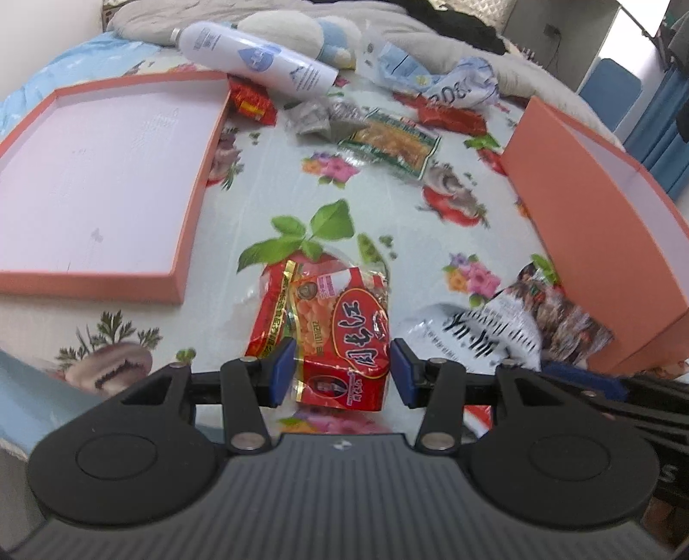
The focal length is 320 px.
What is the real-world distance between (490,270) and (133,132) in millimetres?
404

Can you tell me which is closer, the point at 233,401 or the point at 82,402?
the point at 233,401

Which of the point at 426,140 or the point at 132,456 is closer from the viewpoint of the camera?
the point at 132,456

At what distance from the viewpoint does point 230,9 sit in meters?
0.47

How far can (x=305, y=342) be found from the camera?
0.15 metres

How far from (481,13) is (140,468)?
219.7cm

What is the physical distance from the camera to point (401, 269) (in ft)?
0.81

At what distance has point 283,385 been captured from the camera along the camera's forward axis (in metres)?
0.11

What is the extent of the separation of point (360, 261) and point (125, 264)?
0.18 metres

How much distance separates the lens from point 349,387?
14.4cm

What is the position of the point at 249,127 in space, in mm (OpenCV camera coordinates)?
(-106, -160, 328)

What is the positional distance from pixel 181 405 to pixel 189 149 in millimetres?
287

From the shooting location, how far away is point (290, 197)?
0.27 meters

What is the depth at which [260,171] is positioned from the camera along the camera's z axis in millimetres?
285

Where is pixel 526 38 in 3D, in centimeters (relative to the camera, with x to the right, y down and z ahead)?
(118.5, -150.1, 142.3)

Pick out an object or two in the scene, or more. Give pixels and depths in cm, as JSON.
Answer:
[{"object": "red snack packet", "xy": [340, 340], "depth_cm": 15.3}]

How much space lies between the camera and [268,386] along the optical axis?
95 millimetres

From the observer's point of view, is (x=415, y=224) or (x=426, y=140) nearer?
(x=415, y=224)
